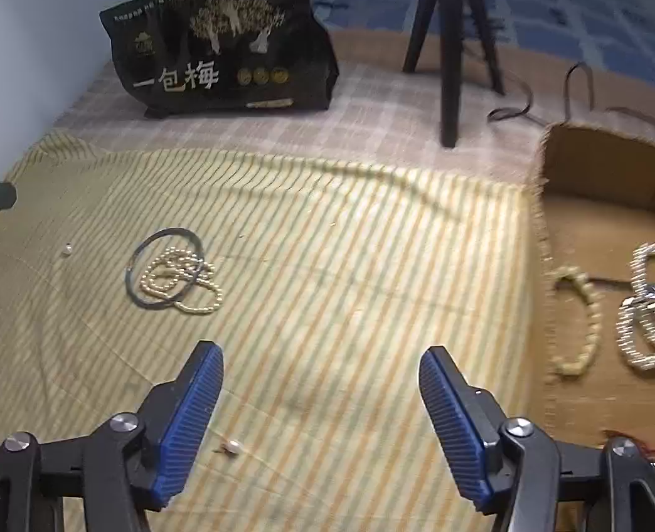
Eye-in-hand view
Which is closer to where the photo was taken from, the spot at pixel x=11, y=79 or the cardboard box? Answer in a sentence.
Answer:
The nearer one is the cardboard box.
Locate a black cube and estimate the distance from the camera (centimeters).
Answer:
I don't see any black cube in this image.
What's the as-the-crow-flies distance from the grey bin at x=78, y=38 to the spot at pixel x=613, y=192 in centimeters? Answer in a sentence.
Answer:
I don't see the grey bin anywhere in the frame.
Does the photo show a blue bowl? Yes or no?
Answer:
no
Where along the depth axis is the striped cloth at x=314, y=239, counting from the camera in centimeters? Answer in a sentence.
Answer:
It's roughly 27.4 cm from the lens.
